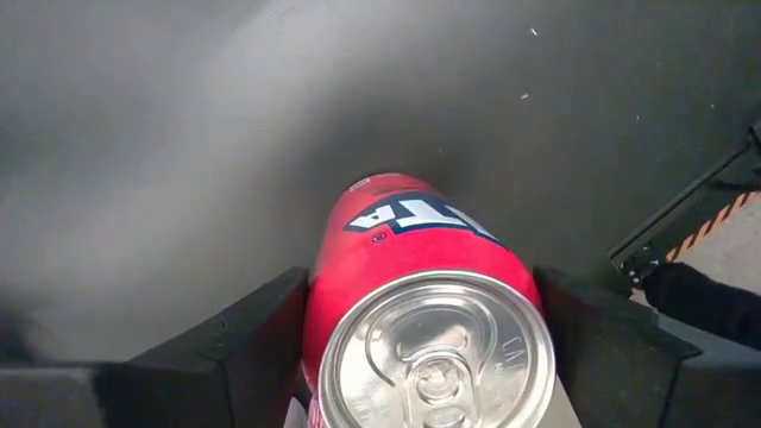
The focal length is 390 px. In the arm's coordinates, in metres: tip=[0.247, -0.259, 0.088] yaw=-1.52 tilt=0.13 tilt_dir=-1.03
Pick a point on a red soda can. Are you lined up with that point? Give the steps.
Red soda can: pixel (416, 249)
Spot straight below the gripper: (419, 285)
Gap right in the picture: about -0.005 m
Gap up in the picture: about 0.019 m
Picture right, in the arm's axes = (cos(yaw), sin(yaw)) = (cos(-1.52), sin(-1.52)) = (0.051, -0.999)
Picture up, in the arm's axes = (-sin(yaw), cos(yaw)) = (0.999, 0.051)
Move = gap right * picture right + gap up * picture up = -0.005 * (0.051, -0.999) + 0.019 * (0.999, 0.051) = (0.019, 0.006) m
Target = tip + move = (0.247, -0.259) + (0.019, 0.006) = (0.266, -0.253) m
Length of the move = sqrt(0.019^2 + 0.006^2) = 0.01992 m
Lined up (within 0.02 m)? 0.01992 < 0.02, so yes
